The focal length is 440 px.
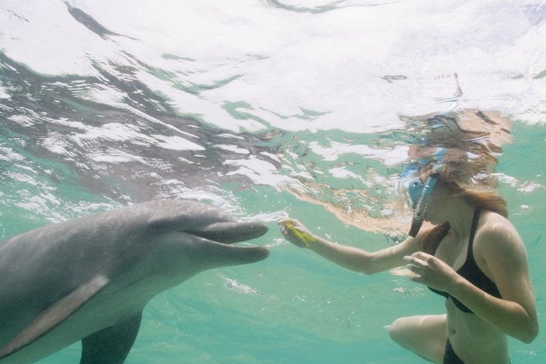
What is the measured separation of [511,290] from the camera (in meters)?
3.05

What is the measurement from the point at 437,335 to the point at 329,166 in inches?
217

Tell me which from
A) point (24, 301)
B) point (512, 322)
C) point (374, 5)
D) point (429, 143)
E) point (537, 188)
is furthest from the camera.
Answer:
point (537, 188)

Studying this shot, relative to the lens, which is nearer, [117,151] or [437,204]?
[437,204]

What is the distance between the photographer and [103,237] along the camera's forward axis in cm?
419

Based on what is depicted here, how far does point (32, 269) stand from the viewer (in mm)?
4029

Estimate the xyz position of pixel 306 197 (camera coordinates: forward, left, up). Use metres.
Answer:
(10.65, -0.83, -0.38)

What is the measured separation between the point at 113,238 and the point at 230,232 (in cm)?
104

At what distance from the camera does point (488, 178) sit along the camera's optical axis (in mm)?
8245

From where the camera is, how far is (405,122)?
7.45 m

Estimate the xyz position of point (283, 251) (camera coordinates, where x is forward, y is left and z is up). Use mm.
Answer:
(13289, -321, -2098)

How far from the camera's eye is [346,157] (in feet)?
29.0

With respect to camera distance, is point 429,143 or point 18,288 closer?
point 18,288

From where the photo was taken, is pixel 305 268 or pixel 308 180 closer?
pixel 308 180

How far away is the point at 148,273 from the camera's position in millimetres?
4143

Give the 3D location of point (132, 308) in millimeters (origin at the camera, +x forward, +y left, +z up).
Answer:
(4436, 1359, -1243)

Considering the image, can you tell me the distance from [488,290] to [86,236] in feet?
11.6

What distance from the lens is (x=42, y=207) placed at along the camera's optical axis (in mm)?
12674

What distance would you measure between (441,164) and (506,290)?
509cm

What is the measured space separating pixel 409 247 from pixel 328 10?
3380 millimetres

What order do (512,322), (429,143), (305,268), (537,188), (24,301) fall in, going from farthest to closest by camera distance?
1. (305,268)
2. (537,188)
3. (429,143)
4. (24,301)
5. (512,322)

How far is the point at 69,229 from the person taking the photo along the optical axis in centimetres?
434

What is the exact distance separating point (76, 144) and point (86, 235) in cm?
598
